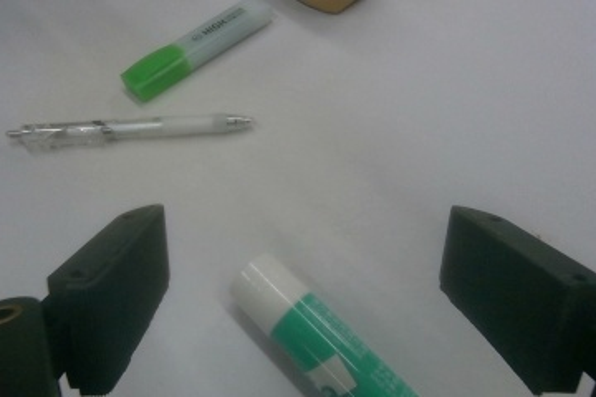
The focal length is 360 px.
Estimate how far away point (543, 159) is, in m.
0.20
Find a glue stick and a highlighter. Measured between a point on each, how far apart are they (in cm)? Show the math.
Glue stick: at (326, 336), depth ≈ 13.4 cm
Highlighter: at (194, 48), depth ≈ 24.2 cm
Difference in the image plane ≈ 16.9 cm
Depth difference = 24.2 - 13.4 = 10.8 cm
Total distance = √(difference in the image plane² + depth difference²) = √(16.9² + 10.8²) = 20.1 cm
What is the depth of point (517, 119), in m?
0.22
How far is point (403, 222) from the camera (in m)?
0.19
